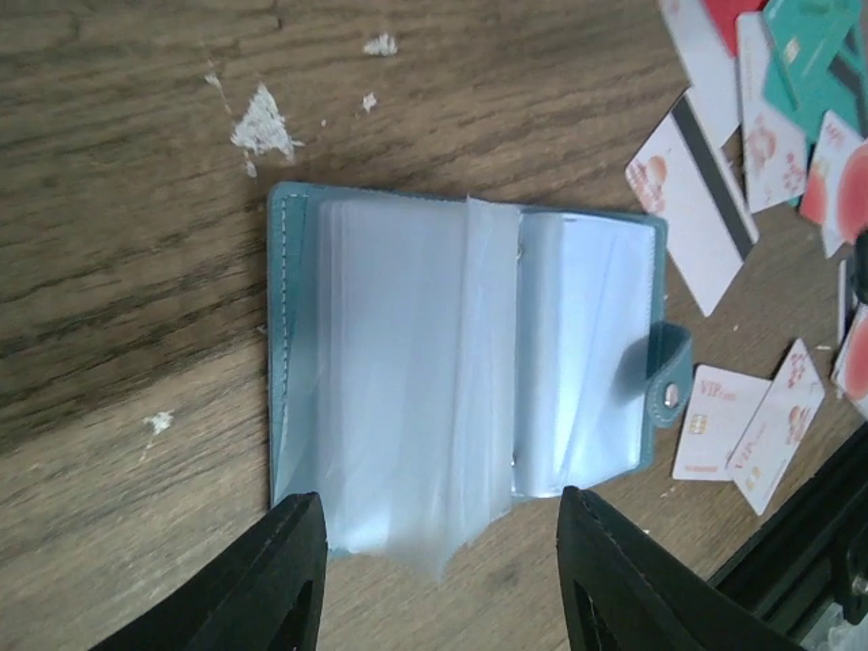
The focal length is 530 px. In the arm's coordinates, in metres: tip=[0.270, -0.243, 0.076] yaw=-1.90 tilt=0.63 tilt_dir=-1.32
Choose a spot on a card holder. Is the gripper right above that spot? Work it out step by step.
Card holder: pixel (468, 297)
Where the gripper would land: (338, 444)
Error right in the picture ~ 0.038 m
Error up in the picture ~ 0.038 m
Picture right, in the arm's axes = (cos(yaw), sin(yaw)) = (cos(-1.90), sin(-1.90)) = (-0.323, -0.946)
Picture up, in the arm's axes = (-sin(yaw), cos(yaw)) = (0.946, -0.323)
Move = error right * picture right + error up * picture up = 0.038 * (-0.323, -0.946) + 0.038 * (0.946, -0.323) = (0.024, -0.048) m
New position = tip + move = (0.270, -0.243) + (0.024, -0.048) = (0.294, -0.291) m
Distance to move = sqrt(0.024**2 + (-0.048)**2) = 0.054 m
Lined up (within 0.02 m)? 0.054 >= 0.02, so no
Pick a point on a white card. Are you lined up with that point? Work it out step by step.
White card: pixel (776, 145)
Where the gripper would land: (338, 444)
Error right in the picture ~ 0.227 m
Error up in the picture ~ 0.104 m
Picture right, in the arm's axes = (cos(yaw), sin(yaw)) = (cos(-1.90), sin(-1.90)) = (-0.323, -0.946)
Picture up, in the arm's axes = (-sin(yaw), cos(yaw)) = (0.946, -0.323)
Move = error right * picture right + error up * picture up = 0.227 * (-0.323, -0.946) + 0.104 * (0.946, -0.323) = (0.025, -0.248) m
New position = tip + move = (0.270, -0.243) + (0.025, -0.248) = (0.295, -0.491) m
Distance to move = sqrt(0.025**2 + (-0.248)**2) = 0.249 m
Lined up (within 0.02 m)? 0.249 >= 0.02, so no
